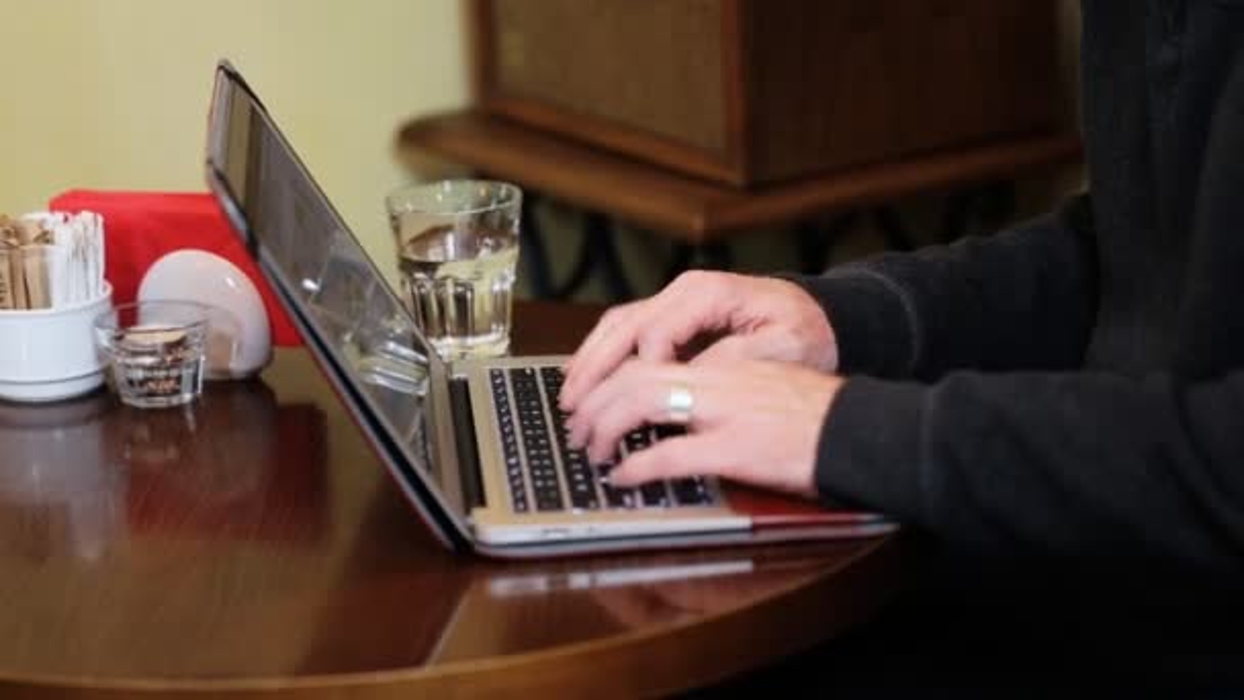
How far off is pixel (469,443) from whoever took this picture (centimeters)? 143.2 centimeters
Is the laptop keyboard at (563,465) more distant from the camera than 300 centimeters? no
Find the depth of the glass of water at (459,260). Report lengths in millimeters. 1649 millimeters
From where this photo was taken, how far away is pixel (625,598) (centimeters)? 130.6 centimeters
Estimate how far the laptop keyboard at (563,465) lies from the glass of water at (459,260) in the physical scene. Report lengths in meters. 0.280 meters
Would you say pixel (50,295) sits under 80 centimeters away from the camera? no
